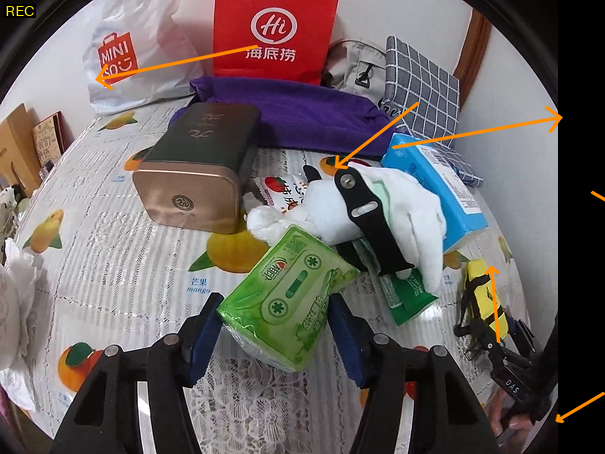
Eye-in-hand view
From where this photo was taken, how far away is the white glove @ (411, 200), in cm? The white glove @ (411, 200) sits about 15.1 centimetres away.
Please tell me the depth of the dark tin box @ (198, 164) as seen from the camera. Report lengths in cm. Close to 12.7 centimetres.
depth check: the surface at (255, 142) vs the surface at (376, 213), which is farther Looks like the surface at (255, 142).
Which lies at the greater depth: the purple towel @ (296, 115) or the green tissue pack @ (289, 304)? The purple towel is further away.
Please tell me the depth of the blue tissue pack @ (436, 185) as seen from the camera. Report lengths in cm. Roughly 18.1 centimetres from the viewpoint.
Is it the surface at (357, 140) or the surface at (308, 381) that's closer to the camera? It looks like the surface at (308, 381) is nearer.
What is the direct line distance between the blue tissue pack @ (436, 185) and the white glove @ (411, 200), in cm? Roughly 7.4 centimetres in a straight line.
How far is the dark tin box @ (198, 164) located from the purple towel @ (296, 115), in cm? My estimate is 25.2 centimetres.
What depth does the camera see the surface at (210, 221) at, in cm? It's about 16.2 centimetres away.
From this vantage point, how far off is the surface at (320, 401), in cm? I'd estimate 11.4 centimetres.
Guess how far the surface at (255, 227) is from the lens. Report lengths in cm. It's roughly 15.9 centimetres from the lens.
